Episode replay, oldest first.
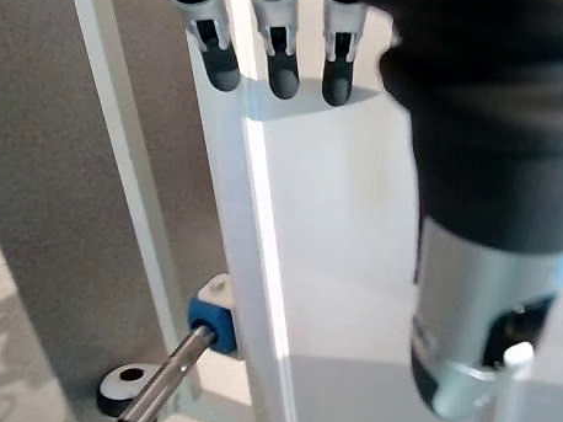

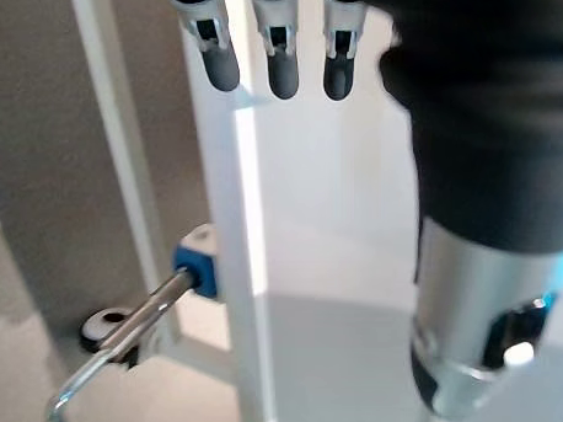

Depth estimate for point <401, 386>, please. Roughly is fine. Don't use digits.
two hundred sixty-two millimetres
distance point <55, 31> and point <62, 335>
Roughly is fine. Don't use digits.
four hundred thirty-two millimetres
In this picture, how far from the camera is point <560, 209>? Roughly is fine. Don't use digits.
fifty-six millimetres
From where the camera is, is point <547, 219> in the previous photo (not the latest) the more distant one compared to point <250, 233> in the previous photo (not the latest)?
no
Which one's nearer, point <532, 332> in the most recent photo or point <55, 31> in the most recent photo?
point <532, 332> in the most recent photo
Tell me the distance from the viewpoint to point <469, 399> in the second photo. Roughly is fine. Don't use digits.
eighty-five millimetres
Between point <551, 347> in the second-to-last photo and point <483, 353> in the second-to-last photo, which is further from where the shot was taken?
point <551, 347> in the second-to-last photo
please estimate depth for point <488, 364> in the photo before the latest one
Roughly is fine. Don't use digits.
seventy-four millimetres
